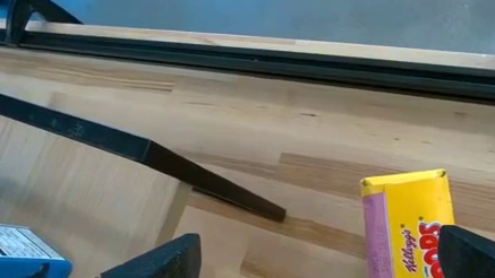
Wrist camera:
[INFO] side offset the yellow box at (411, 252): 46mm right
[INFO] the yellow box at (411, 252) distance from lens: 162mm
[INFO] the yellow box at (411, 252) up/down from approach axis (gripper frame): 32mm down
